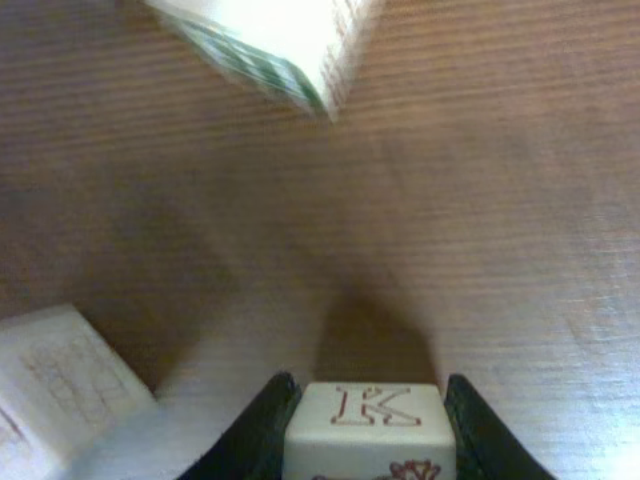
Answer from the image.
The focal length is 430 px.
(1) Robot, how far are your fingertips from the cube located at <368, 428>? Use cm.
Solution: 1.8cm
